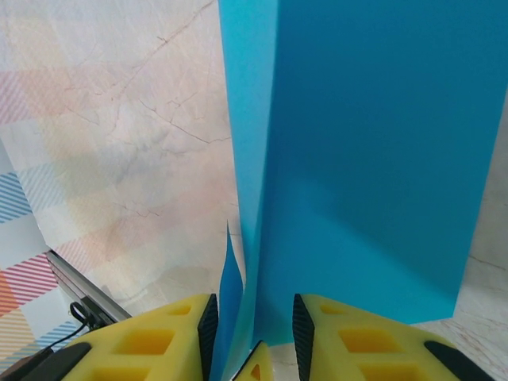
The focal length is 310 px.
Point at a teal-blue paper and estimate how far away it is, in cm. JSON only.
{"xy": [367, 126], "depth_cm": 9.5}
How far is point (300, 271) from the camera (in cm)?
13.6
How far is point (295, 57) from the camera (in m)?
0.10
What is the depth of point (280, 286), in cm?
14.9
